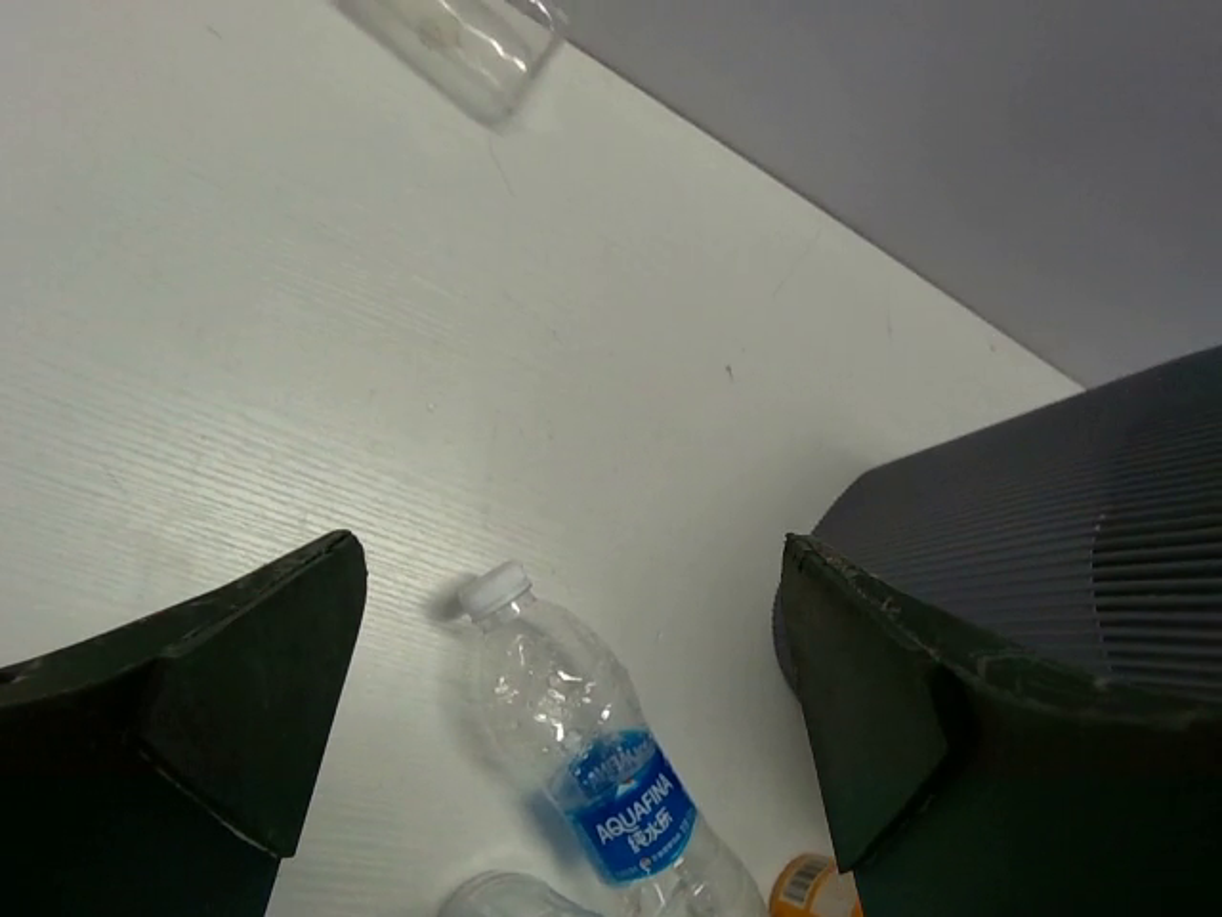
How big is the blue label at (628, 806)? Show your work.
Real size ≈ 5.9 cm
Opposite edges: (594, 748), (664, 868)
Apparent size = √((664 − 594)² + (868 − 748)²) = 139 px
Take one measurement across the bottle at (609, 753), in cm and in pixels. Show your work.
Real size ≈ 5.4 cm
Opposite edges: (547, 792), (648, 730)
Apparent size = √((648 − 547)² + (792 − 730)²) = 119 px
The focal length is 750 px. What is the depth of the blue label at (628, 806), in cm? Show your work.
Depth = focal length × real size / apparent size = 750 × 5.9 / 139 = 31.8 cm
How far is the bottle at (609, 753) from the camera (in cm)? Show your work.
Depth = focal length × real size / apparent size = 750 × 5.4 / 119 = 34.0 cm
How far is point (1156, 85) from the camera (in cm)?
43.0
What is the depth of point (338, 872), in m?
0.314
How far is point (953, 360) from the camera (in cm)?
61.3
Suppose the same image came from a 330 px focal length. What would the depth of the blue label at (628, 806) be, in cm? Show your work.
Depth = focal length × real size / apparent size = 330 × 5.9 / 139 = 14.0 cm
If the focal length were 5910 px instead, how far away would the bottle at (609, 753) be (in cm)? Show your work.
Depth = focal length × real size / apparent size = 5910 × 5.4 / 119 = 268.2 cm
